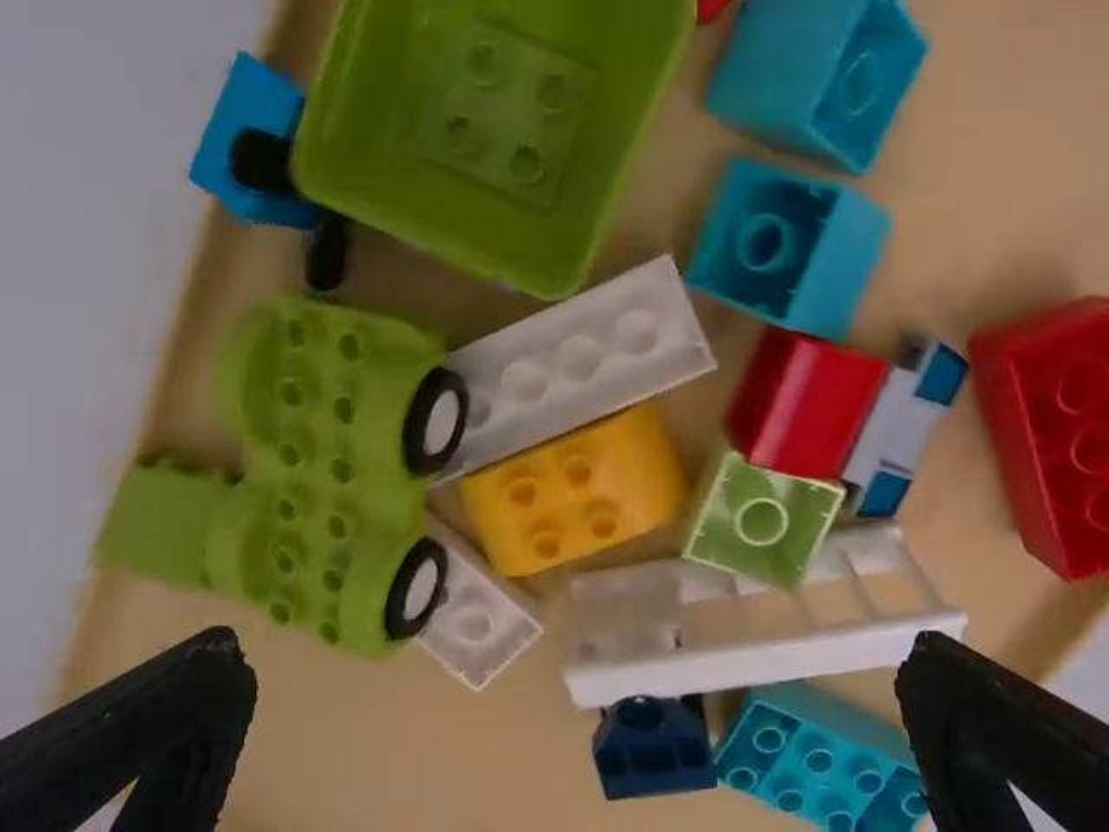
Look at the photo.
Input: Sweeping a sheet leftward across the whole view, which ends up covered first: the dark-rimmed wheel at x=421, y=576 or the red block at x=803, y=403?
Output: the red block
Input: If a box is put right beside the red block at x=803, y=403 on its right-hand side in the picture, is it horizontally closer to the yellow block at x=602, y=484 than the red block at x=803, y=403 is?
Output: no
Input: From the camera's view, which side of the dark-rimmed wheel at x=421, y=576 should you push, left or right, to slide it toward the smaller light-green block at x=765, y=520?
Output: left
